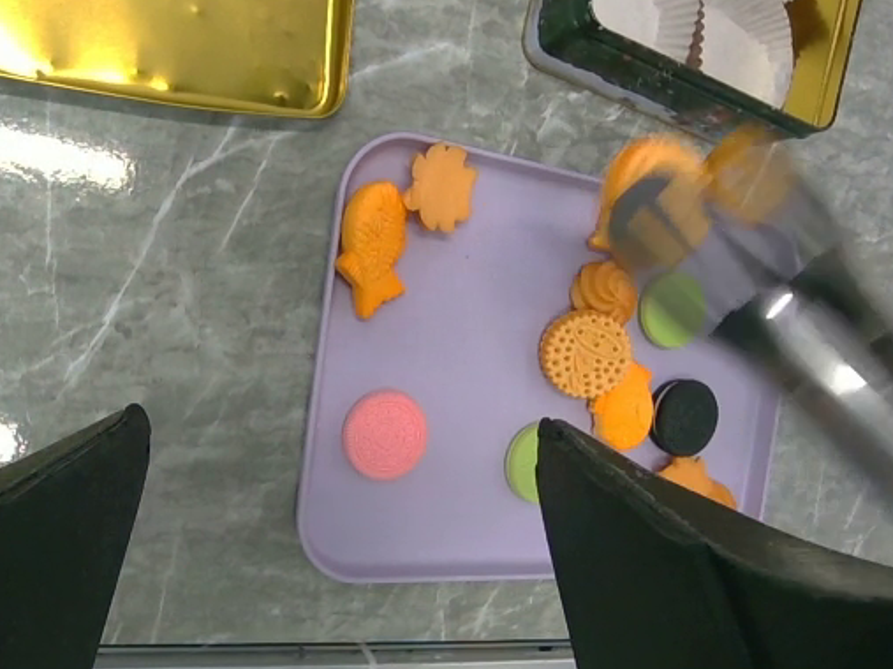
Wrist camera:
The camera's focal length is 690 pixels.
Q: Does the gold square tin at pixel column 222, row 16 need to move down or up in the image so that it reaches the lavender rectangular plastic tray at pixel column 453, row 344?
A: Down.
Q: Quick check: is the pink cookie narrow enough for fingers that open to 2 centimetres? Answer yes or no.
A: No.
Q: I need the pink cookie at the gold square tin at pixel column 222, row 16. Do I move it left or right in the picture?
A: Left.
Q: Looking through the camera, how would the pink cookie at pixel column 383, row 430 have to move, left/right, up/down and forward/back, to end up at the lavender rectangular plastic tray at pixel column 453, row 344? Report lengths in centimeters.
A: Right: 4 centimetres, up: 4 centimetres, forward: 2 centimetres.
